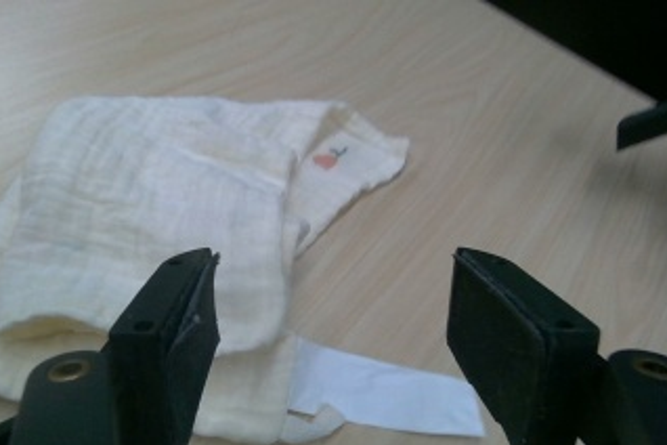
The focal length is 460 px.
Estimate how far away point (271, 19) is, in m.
0.37
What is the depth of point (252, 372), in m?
0.18
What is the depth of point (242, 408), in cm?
17.6
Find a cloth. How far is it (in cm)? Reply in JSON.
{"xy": [149, 221], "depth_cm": 19.1}
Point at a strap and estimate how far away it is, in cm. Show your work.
Position in the image: (380, 389)
Opposite edges: (383, 426), (395, 366)
Size in the image = √((395 − 383)² + (426 − 366)²) = 61 px
Real size ≈ 2.7 cm
Distance = focal length × real size ÷ size in the image = 460 × 2.7 ÷ 61 = 20.4 cm
